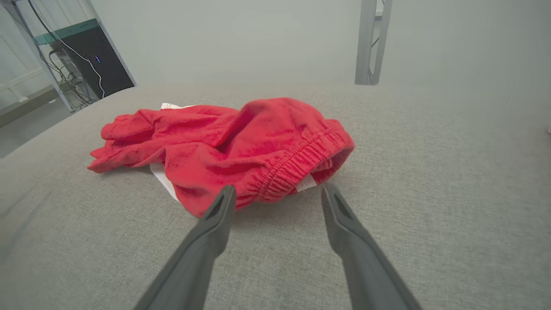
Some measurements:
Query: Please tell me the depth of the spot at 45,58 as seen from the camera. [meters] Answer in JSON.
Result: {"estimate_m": 1.343}
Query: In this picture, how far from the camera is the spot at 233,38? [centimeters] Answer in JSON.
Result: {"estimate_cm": 67.5}
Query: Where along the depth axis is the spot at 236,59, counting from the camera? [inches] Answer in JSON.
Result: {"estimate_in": 28.3}
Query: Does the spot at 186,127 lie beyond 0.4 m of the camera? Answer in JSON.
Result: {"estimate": false}
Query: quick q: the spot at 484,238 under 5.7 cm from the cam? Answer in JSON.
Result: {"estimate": false}
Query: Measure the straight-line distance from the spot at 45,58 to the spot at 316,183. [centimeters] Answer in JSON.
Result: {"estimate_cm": 210.3}
